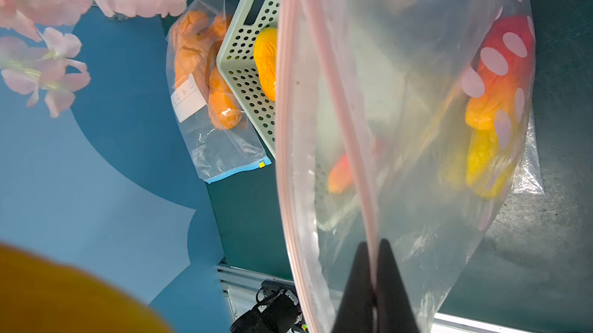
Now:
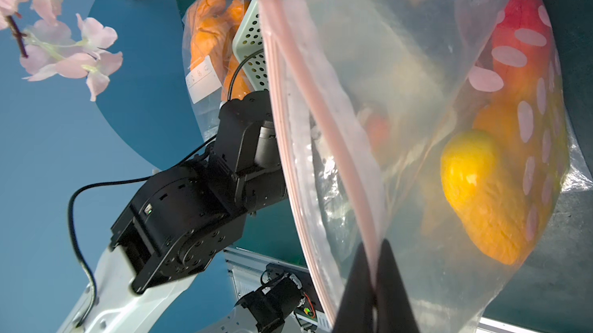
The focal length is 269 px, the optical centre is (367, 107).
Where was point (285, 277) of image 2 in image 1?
[281, 294]
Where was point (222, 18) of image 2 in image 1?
[205, 35]
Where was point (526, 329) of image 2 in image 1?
[523, 331]
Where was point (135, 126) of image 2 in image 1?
[120, 149]
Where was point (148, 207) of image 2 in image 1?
moved
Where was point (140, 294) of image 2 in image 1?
moved
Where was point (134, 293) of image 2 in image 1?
moved
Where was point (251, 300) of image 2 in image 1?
[248, 320]
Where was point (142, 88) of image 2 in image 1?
[127, 110]
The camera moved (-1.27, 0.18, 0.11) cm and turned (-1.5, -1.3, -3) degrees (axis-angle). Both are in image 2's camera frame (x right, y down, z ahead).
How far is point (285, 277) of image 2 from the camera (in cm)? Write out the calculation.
Match in image 1: (281, 294)
Lens distortion: small, but non-square pixels can throw off triangulation
Depth ≈ 60.6 cm
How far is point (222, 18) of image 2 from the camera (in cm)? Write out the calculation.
Match in image 1: (205, 35)
Lens distortion: small, but non-square pixels can throw off triangulation
Depth ≈ 49.3 cm
